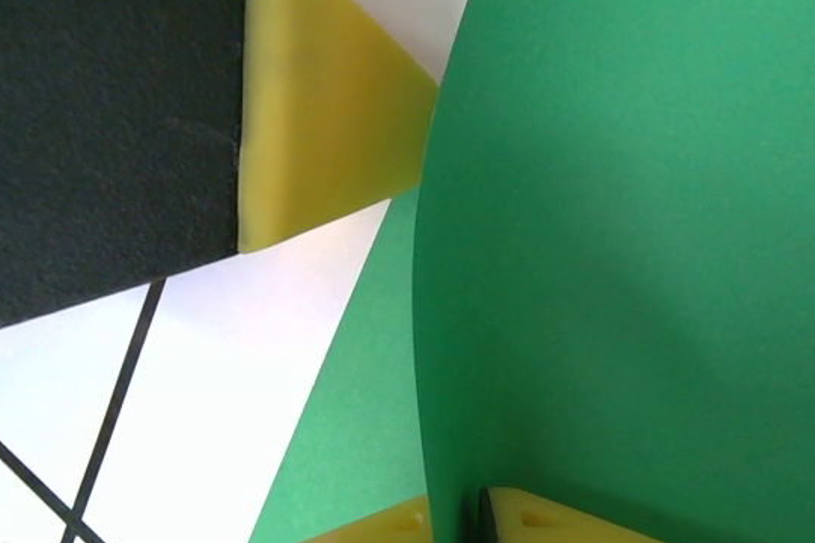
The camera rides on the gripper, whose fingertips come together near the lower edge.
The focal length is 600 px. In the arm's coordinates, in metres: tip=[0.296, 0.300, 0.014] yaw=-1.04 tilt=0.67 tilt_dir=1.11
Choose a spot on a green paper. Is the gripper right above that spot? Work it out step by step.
Green paper: at (678, 276)
Going straight down, the gripper lands at: (472, 521)
Offset right in the picture ≈ 0.033 m
Offset up in the picture ≈ 0.036 m
Picture right, in the arm's axes = (cos(yaw), sin(yaw)) = (cos(-1.04), sin(-1.04)) = (0.506, -0.862)
Picture up, in the arm's axes = (-sin(yaw), cos(yaw)) = (0.862, 0.506)
Move = offset right × picture right + offset up × picture up = 0.033 × (0.506, -0.862) + 0.036 × (0.862, 0.506) = (0.048, -0.010) m
Target = tip + move = (0.296, 0.300) + (0.048, -0.010) = (0.344, 0.290) m
Length of the move = √(0.048² + (-0.010)²) = 0.049 m
Lined up (within 0.02 m)? 0.049 ≥ 0.02, so no
